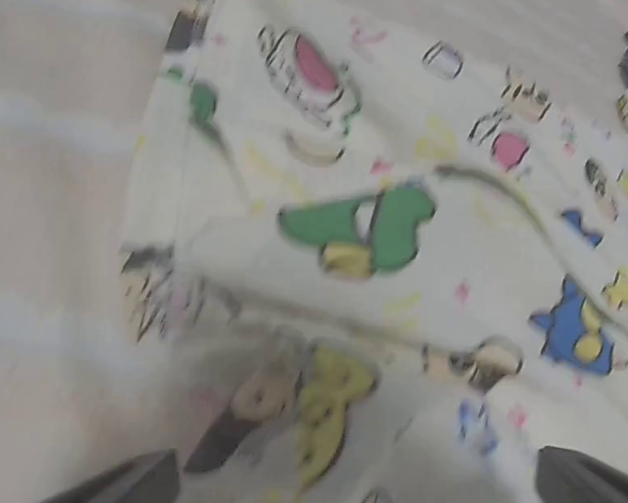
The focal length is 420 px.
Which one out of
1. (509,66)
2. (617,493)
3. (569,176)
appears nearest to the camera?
(617,493)

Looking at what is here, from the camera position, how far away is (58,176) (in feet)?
0.456

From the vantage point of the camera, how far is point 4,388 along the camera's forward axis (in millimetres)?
105

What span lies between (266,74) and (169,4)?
0.072 meters

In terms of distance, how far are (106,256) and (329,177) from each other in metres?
0.090

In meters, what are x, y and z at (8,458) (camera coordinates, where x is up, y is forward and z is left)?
(-0.057, 0.097, 0.086)

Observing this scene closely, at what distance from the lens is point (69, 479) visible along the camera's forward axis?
0.100 m

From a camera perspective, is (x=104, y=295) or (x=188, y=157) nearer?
(x=104, y=295)

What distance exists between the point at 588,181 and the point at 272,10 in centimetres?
22.7

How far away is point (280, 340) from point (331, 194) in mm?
65

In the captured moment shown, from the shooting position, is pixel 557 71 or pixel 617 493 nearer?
pixel 617 493

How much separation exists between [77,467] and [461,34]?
34.5 cm

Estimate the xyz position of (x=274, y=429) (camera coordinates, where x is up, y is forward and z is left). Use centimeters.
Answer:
(-5.2, 11.9, 1.2)

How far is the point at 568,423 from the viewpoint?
147 mm

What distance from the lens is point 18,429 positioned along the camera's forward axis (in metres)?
0.101

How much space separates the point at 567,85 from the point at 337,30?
0.238m

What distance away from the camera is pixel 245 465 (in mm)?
112

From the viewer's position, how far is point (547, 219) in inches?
8.24

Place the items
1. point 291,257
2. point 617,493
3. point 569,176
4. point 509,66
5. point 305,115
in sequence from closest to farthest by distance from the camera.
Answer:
point 617,493, point 291,257, point 305,115, point 569,176, point 509,66

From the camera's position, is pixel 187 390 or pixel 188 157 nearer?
pixel 187 390

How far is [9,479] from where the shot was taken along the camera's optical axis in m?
0.094

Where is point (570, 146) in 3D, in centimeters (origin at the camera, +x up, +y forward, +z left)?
(7.4, 25.7, -17.7)

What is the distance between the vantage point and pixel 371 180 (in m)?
0.179
